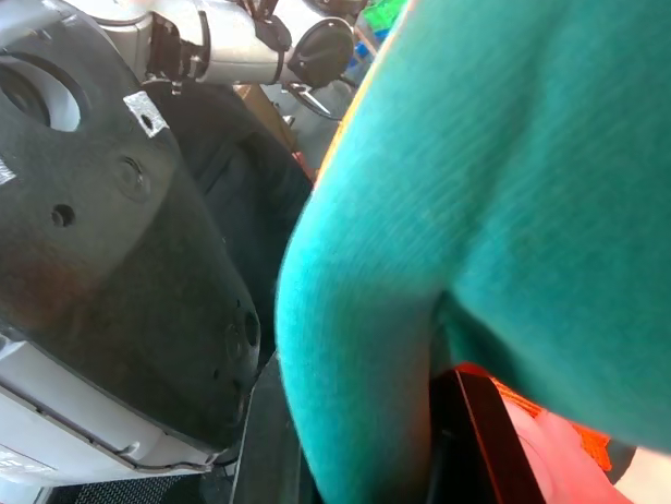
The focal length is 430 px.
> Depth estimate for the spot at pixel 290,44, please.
385 mm.
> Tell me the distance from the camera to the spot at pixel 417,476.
60 mm.
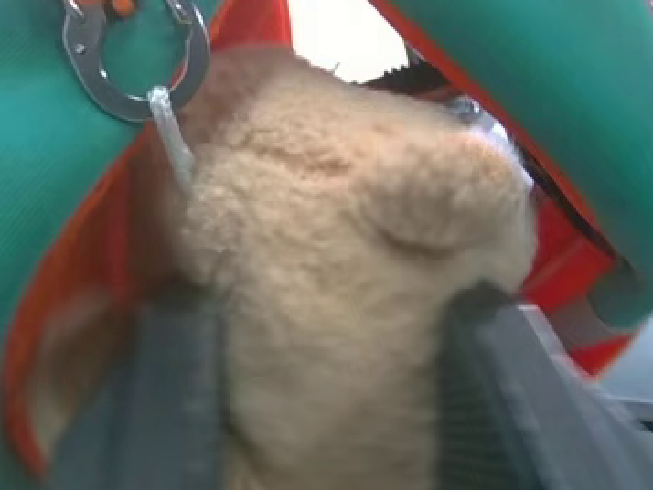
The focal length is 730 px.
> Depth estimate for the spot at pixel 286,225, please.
81 mm.
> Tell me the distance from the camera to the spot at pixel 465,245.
86 mm.
